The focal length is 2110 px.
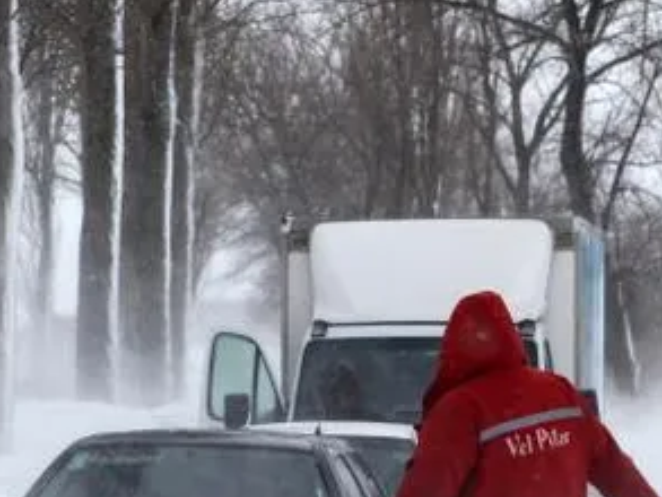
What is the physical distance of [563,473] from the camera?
21.9ft

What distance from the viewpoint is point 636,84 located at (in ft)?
138

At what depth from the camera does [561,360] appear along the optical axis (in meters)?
15.6

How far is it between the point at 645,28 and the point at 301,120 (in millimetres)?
13022

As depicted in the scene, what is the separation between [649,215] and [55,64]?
21.5 m

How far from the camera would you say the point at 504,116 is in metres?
43.8

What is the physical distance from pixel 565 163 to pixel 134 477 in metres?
28.3

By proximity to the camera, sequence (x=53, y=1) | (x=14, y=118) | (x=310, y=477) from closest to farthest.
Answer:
(x=310, y=477) < (x=14, y=118) < (x=53, y=1)

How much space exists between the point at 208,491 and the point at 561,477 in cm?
234

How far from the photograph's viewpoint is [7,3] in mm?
19541

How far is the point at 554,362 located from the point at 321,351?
1.75 metres

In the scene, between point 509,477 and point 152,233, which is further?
point 152,233

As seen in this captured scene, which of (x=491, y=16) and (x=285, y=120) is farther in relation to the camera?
(x=285, y=120)

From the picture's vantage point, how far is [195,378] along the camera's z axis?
48581 mm

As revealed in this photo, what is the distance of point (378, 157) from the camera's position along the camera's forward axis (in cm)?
4439

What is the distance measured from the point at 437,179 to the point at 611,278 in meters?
5.94

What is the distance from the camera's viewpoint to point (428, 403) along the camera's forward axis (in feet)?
22.4

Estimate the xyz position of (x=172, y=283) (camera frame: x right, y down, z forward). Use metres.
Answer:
(-2.44, 0.54, 32.57)

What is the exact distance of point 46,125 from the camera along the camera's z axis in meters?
43.8

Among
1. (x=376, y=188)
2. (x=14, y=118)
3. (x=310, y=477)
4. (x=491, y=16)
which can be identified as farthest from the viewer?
(x=376, y=188)

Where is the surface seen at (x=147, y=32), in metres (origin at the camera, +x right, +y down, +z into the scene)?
(-2.41, -2.84, 27.79)

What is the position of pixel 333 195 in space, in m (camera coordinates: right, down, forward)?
(0.05, -1.22, 48.32)
